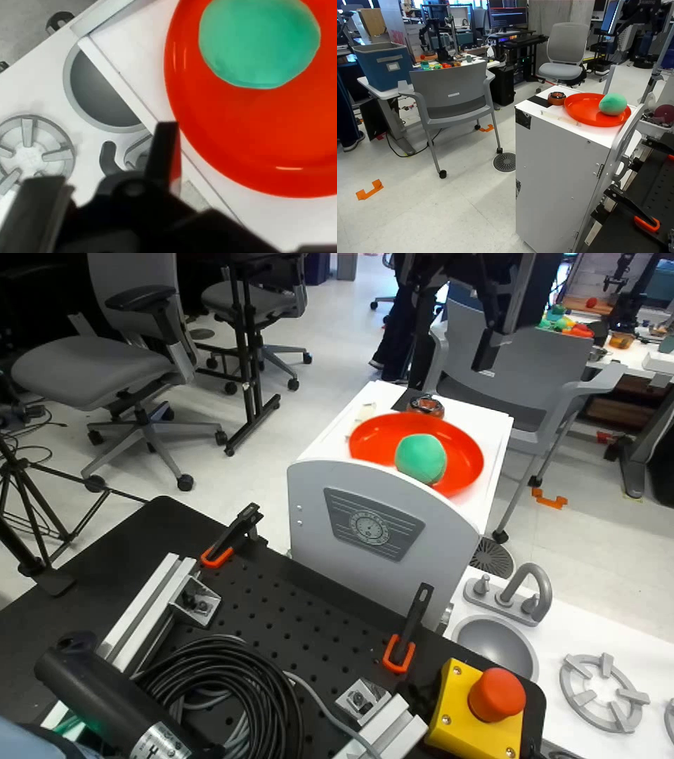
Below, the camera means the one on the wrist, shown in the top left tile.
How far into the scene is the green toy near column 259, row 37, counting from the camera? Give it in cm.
25.4 centimeters
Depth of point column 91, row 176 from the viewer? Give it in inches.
31.4 inches
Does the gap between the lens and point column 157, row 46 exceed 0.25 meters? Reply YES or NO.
YES
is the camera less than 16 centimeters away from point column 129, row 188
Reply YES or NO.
YES
